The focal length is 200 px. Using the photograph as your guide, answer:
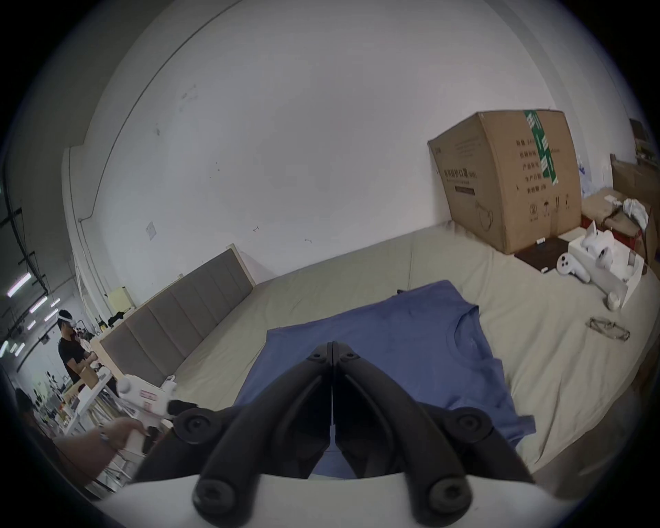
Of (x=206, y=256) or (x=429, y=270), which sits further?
(x=206, y=256)

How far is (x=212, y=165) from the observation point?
117.8cm

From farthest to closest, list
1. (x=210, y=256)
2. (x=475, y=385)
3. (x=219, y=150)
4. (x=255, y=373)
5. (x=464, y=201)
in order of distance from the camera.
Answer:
(x=210, y=256) → (x=219, y=150) → (x=464, y=201) → (x=255, y=373) → (x=475, y=385)

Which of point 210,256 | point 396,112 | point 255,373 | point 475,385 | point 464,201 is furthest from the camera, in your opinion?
point 210,256

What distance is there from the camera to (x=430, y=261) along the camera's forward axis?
2.329 ft

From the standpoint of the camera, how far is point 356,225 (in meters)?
1.187

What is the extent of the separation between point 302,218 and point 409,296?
0.879 m

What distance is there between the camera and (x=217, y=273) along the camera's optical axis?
117.6 centimetres

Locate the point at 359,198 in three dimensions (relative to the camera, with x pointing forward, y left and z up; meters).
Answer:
(1.117, -0.177, 0.391)

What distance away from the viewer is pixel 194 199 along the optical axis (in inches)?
52.02

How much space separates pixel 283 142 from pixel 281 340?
1.117 m

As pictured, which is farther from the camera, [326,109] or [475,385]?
[326,109]

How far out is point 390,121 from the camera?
0.890m

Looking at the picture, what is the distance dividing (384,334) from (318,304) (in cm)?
35.8

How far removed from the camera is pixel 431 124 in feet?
2.764

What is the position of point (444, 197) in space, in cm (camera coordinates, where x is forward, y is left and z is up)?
(100.7, -69.5, 40.4)

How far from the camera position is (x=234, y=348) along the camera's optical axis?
2.314 feet

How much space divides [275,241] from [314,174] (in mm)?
535

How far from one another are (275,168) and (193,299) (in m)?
0.946

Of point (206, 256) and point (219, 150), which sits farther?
point (206, 256)

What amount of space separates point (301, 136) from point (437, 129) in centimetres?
81.4

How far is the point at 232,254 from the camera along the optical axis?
1.367 metres

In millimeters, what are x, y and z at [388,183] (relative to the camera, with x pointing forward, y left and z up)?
(1047, -342, 475)
